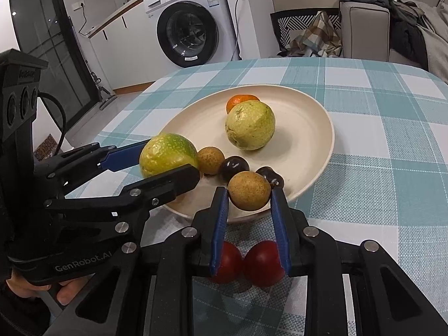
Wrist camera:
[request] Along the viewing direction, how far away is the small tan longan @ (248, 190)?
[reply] Roughly 11.4 cm.
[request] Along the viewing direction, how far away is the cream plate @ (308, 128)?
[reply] Roughly 21.0 cm.
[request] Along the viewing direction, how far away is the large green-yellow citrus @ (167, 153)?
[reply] Roughly 13.9 cm.
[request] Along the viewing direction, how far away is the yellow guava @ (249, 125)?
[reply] Roughly 17.6 cm.
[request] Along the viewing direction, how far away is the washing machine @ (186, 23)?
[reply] Roughly 125.7 cm.
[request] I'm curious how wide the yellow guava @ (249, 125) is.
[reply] My estimate is 4.6 cm.
